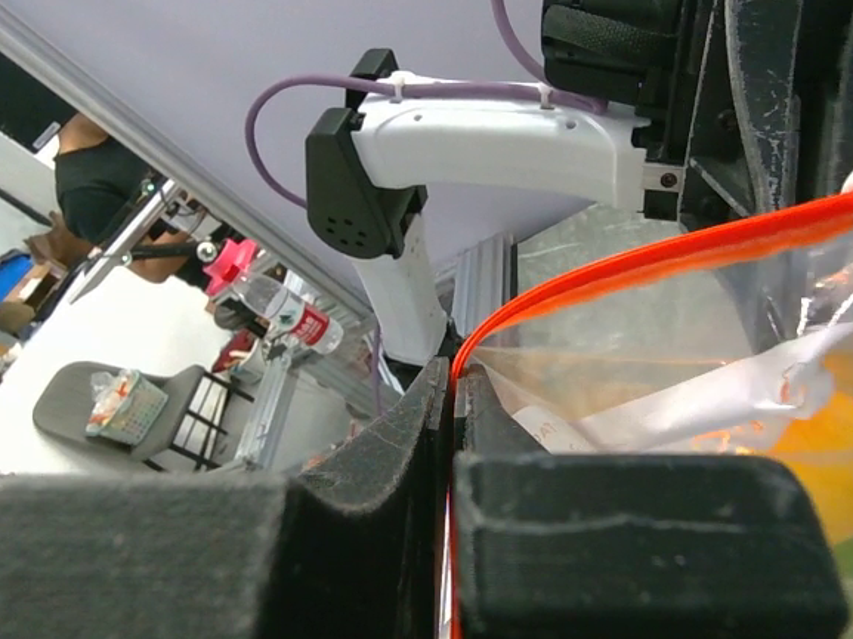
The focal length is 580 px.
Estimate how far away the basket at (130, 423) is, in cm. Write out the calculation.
Real size ≈ 14.1 cm
Edges: (121, 405), (153, 421)
Size in the image = √((153 - 121)² + (421 - 405)²) = 36 px
Distance = focal length × real size / size in the image = 580 × 14.1 / 36 = 227.2 cm
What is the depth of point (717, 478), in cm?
3.3
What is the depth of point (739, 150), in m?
0.188
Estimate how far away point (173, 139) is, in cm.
79.4
